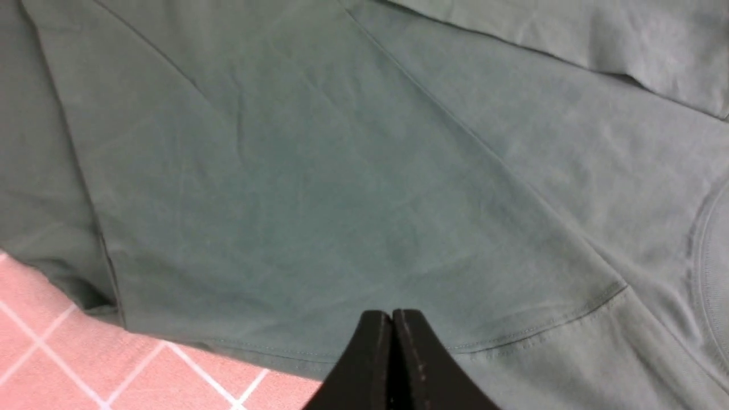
Q1. Work out whether point 547,338 or point 541,118 is the more distant one.
Options: point 541,118 | point 547,338
A1. point 541,118

Q2. is the camera less than 20 centimeters away from point 451,143
Options: Yes | No
A2. No

Q3. What is the depth value of point 638,147?
Options: 17.5 centimeters | 10.0 centimeters | 5.7 centimeters | 30.5 centimeters
A3. 30.5 centimeters

